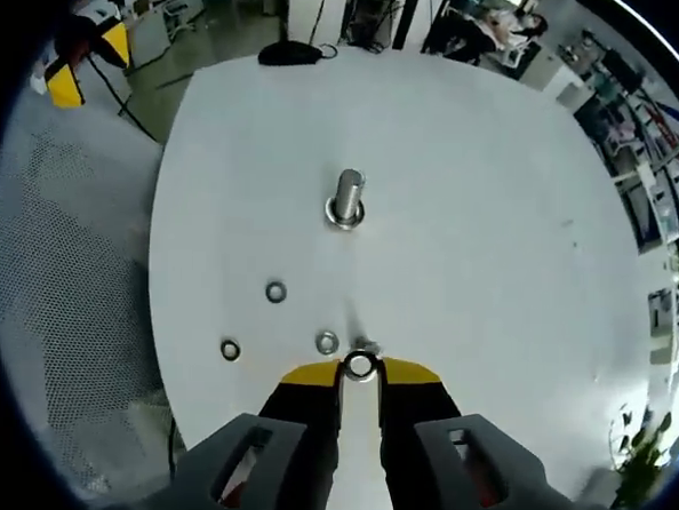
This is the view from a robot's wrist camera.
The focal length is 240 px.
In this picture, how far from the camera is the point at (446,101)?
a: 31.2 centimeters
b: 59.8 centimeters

a

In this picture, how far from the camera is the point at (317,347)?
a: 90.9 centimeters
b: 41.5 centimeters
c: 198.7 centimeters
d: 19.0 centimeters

d

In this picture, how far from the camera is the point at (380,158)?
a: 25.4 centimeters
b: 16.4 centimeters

a

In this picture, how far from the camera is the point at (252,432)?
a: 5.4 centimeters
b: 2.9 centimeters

a

